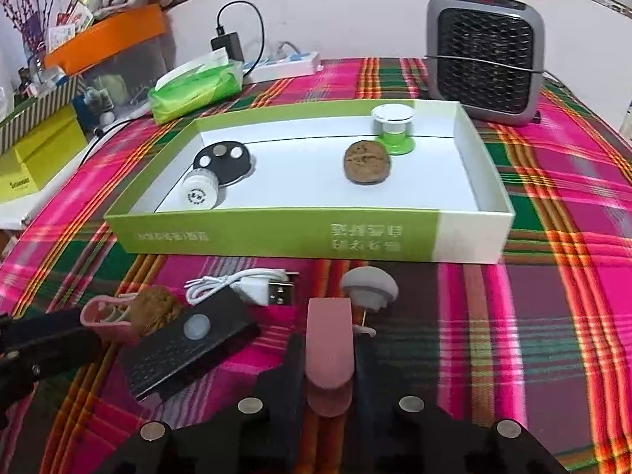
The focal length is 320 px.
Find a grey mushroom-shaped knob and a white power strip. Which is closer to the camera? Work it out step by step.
Grey mushroom-shaped knob: pixel (370, 286), depth ≈ 13.7 cm
White power strip: pixel (287, 63), depth ≈ 42.4 cm
Compare the depths: 13.7 < 42.4
Answer: grey mushroom-shaped knob
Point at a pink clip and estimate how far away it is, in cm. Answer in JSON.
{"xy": [329, 330], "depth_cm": 11.1}
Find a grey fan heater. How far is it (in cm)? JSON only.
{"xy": [484, 60], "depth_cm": 22.3}
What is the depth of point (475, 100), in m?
0.254
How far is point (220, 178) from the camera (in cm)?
22.4
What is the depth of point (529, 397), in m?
0.108
